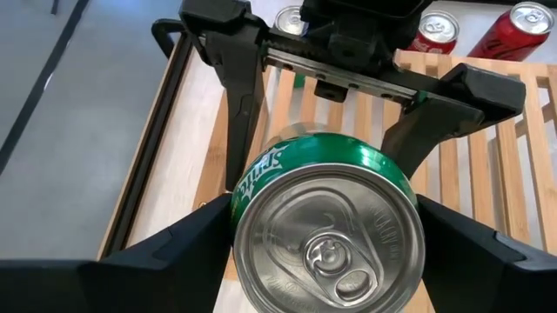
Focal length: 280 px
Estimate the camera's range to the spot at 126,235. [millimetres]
I'd estimate 409 mm.
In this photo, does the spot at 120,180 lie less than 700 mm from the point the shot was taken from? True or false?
False
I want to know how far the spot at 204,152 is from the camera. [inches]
Depth: 18.0 in.
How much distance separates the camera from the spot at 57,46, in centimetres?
It's 167.1 cm away.
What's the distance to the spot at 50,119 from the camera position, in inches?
Somewhere near 58.6 in.
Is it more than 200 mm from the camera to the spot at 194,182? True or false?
True
